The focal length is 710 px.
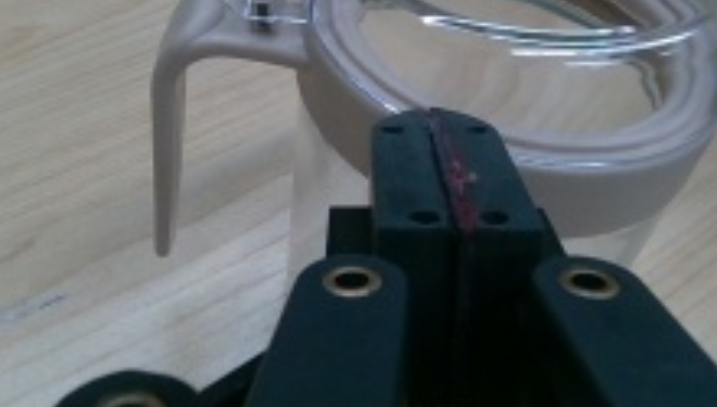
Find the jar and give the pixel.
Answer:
(532, 17)

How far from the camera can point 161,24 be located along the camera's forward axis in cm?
26.5

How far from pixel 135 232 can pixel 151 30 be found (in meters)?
0.096

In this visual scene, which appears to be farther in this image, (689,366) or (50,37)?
(50,37)

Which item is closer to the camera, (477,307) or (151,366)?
(477,307)

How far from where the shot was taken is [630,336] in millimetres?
64

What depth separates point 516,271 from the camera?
79mm

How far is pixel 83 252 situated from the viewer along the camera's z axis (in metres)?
0.195

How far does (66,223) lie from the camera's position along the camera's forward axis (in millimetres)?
200

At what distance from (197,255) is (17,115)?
0.082m

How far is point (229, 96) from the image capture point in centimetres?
24.3

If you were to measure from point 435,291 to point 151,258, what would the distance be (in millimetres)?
133

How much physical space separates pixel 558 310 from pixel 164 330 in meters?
0.135

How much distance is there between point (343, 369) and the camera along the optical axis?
0.061 meters

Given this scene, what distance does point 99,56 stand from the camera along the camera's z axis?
0.816ft

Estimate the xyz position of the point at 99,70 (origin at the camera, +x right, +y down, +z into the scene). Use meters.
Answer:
(-0.090, -0.047, 0.244)

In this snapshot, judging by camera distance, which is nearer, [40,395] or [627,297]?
[627,297]

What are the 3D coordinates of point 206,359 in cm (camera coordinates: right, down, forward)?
(-3.7, 3.8, 17.9)
